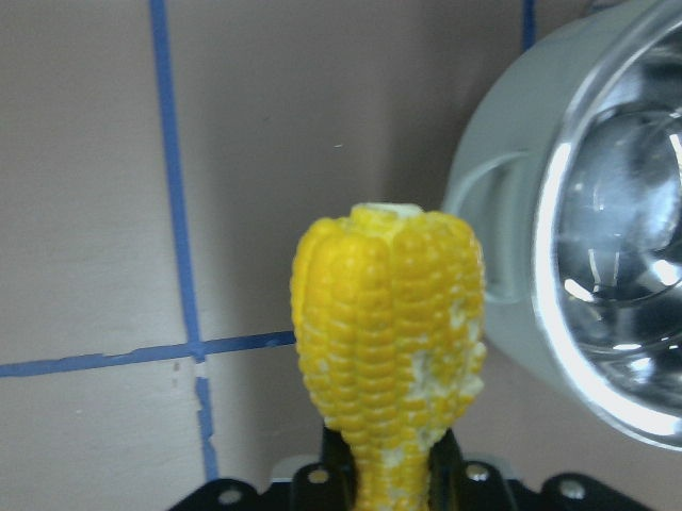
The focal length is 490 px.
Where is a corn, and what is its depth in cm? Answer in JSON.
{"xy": [387, 279], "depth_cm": 11.5}
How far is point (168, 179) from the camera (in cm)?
32.5
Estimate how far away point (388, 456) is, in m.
0.128
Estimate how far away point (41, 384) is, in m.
0.337
